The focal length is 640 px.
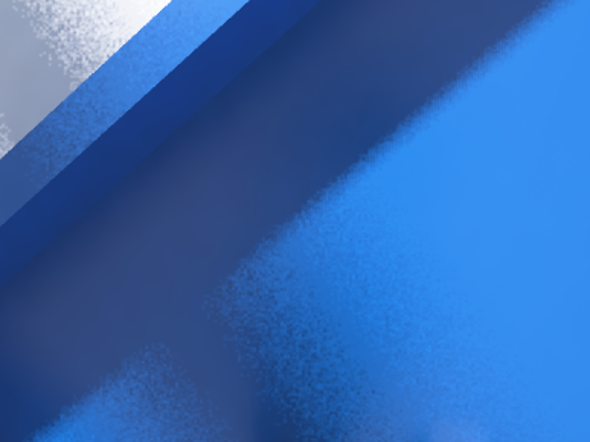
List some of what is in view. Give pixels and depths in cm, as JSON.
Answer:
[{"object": "tray", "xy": [423, 243], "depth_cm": 13.6}]

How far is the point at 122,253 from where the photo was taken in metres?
0.145

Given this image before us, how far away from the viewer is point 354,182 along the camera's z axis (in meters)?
0.136

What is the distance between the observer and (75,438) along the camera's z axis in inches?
6.02

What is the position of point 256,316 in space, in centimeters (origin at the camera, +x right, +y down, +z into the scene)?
(-0.8, 2.1, 14.3)

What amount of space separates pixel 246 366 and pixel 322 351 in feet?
0.057

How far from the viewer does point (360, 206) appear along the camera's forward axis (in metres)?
0.137

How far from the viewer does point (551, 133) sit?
129 mm

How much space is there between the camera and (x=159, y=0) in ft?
0.458

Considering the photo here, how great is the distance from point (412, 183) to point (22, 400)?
0.101 metres

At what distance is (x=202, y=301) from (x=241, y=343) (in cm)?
1.3

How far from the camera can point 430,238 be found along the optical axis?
13.6cm

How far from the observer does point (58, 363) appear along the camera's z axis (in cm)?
15.1

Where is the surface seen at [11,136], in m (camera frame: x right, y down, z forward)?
(-0.061, -0.018, 0.148)
